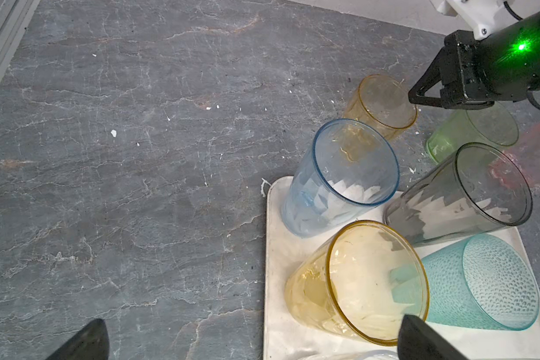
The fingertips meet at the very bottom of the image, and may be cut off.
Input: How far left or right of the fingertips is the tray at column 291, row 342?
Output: 0.042 m to the right
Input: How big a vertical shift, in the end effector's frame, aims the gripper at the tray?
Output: 0.208 m down
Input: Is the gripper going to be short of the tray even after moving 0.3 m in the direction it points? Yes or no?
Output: no
